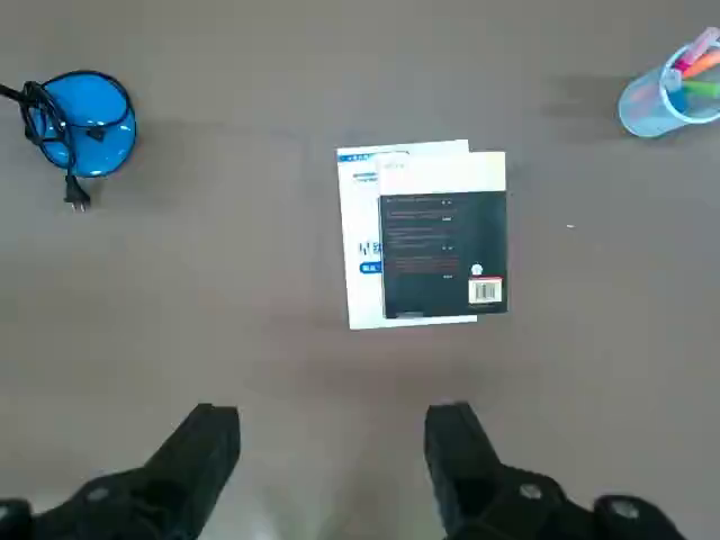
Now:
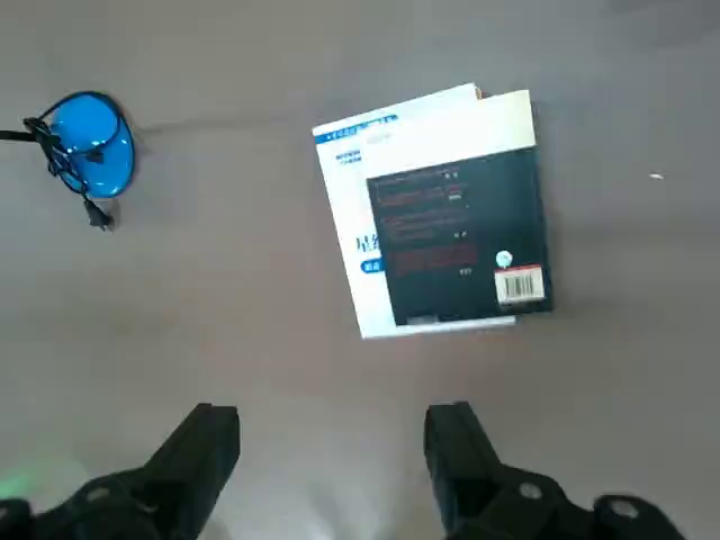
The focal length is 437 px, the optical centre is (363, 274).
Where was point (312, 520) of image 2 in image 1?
[258, 520]
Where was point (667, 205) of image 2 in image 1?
[576, 247]
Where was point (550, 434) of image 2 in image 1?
[486, 419]
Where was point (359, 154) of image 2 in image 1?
[375, 176]
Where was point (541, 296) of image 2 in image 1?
[499, 300]
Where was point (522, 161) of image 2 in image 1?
[496, 200]
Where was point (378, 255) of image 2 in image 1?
[376, 259]
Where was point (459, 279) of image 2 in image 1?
[442, 283]
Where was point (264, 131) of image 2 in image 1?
[281, 144]
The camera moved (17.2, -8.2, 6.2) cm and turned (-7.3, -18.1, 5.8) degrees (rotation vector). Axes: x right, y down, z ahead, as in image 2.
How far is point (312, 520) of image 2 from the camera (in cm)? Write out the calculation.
Same point in image 1: (258, 520)
Lens distortion: small
Corrected for the turn = (258, 520) rotated by (7.3, 18.1, -5.8) degrees = (421, 450)
Shift in x = 421 − 312 = 109 px
Pixels from centre = 421 − 363 = 58 px
Depth = (focal length × move right − pixels from centre × move ahead) ÷ shift = (437 × 17.2 − 58 × 6.2) ÷ 109 = (7516.4 − 359.6) ÷ 109 = 7156.8 ÷ 109 = 65.7 cm
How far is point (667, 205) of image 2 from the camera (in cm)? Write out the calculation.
Same point in image 1: (576, 247)
Lens distortion: small
Corrected for the turn = (576, 247) rotated by (7.3, 18.1, -5.8) degrees = (786, 140)
Shift in x = 786 − 667 = 119 px
Pixels from centre = 786 − 363 = 423 px
Depth = (focal length × move right − pixels from centre × move ahead) ÷ shift = (437 × 17.2 − 423 × 6.2) ÷ 119 = (7516.4 − 2622.6) ÷ 119 = 4893.8 ÷ 119 = 41.1 cm
